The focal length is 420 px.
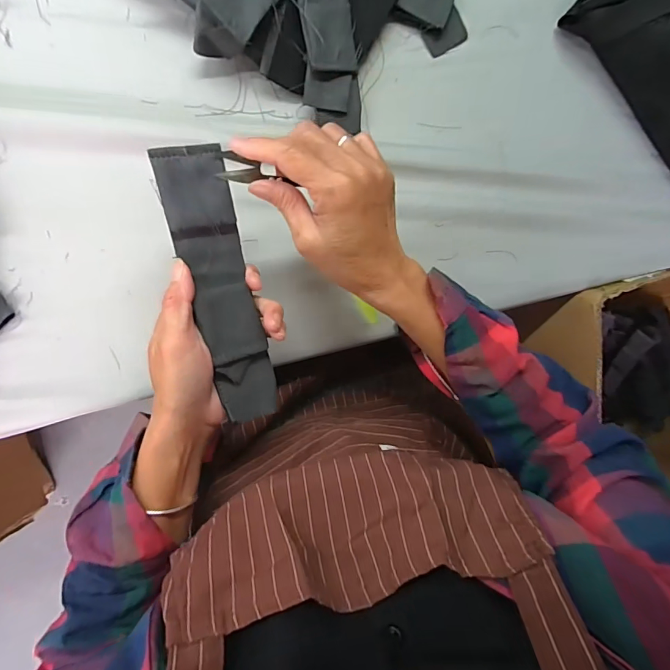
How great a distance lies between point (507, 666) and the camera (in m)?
0.192

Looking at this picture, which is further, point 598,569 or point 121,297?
point 121,297

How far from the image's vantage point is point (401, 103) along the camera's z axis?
41.5 centimetres

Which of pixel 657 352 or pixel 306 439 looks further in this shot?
pixel 657 352

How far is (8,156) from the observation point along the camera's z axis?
1.193 feet

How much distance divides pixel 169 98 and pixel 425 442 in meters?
0.404

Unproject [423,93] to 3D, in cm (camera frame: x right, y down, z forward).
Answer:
(8.9, -24.3, 42.0)

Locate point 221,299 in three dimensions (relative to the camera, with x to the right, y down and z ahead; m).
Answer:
(-0.082, -0.025, 0.300)

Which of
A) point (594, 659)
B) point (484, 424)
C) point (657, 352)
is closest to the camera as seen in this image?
point (594, 659)

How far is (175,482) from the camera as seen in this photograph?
0.995 feet

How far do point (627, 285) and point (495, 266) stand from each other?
0.145 metres

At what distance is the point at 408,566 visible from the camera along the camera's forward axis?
8.81 inches

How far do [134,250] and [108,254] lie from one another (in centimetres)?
2.3

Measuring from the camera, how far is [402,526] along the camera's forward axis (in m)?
0.245

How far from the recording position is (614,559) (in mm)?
217

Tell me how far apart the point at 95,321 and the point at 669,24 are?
1.911 ft

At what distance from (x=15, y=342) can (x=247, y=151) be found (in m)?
0.275

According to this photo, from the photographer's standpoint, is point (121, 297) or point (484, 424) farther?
point (121, 297)

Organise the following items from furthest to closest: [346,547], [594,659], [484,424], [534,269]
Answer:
[534,269]
[484,424]
[346,547]
[594,659]

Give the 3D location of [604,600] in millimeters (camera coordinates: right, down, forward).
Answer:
(133, 131, 207)

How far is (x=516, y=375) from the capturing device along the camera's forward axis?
1.042ft

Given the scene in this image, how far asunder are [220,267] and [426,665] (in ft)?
0.874

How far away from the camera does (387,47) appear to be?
0.405 meters
